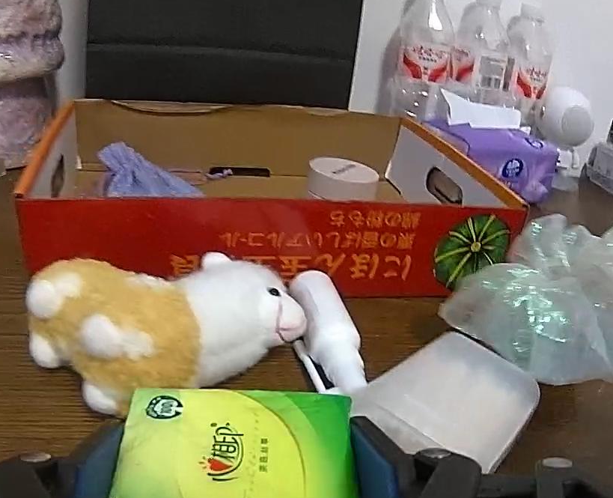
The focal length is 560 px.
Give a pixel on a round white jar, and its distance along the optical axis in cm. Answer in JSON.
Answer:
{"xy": [343, 177], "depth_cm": 41.6}

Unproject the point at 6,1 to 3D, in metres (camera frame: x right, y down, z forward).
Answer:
(-0.263, -0.232, 0.419)

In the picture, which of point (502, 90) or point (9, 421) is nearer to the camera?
point (9, 421)

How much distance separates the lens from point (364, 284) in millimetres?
360

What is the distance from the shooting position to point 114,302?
0.747 feet

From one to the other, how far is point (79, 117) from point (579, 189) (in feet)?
2.104

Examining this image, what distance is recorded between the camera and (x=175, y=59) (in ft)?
1.592

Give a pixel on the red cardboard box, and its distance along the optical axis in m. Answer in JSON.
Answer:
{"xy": [265, 246], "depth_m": 0.327}

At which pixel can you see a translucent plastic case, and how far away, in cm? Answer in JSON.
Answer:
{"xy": [453, 399], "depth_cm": 23.1}

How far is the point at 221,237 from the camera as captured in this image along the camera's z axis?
0.316 meters

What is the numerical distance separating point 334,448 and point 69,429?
152mm

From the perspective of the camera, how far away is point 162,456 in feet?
0.421

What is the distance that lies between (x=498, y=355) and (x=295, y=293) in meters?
0.121

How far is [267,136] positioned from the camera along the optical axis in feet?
1.738

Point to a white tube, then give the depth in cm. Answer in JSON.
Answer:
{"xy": [329, 328], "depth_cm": 29.0}

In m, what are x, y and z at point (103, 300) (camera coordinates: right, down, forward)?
(-0.087, 0.022, 0.228)

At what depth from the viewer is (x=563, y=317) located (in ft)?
0.782

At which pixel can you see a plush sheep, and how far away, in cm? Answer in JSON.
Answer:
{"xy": [161, 328], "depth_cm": 22.6}

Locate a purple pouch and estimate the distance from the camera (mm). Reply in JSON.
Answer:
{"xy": [138, 171], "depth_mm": 444}

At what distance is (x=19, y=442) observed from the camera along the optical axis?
215 mm

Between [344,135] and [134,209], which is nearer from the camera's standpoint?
[134,209]

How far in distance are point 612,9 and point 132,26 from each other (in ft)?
2.152

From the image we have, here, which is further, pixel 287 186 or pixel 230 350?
pixel 287 186
